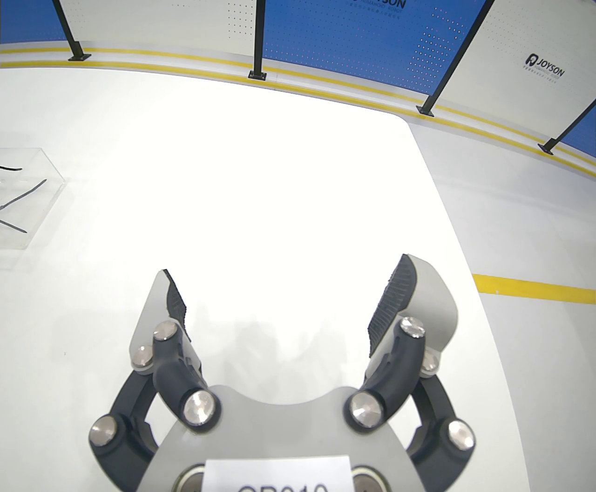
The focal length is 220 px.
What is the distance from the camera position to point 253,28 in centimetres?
132.5

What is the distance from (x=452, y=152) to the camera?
5.680 feet

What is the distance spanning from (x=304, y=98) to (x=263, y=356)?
42.9cm

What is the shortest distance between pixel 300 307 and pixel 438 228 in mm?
212

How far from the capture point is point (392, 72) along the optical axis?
1761 mm

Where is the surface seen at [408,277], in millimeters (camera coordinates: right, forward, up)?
(46, 88, -15)

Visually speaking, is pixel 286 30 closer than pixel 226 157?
No

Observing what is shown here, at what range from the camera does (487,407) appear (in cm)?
17.6

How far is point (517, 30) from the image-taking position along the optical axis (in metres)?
1.44

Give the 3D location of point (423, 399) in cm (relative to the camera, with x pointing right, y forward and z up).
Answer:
(4.4, 7.4, -5.4)

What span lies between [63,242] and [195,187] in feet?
0.43

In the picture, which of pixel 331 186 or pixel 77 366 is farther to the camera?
pixel 331 186

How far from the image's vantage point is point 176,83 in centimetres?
38.2

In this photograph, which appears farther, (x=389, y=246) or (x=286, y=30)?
(x=286, y=30)

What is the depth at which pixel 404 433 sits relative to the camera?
0.16 metres

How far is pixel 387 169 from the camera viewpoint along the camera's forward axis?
1.117 ft

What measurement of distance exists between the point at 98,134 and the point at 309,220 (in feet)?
0.97
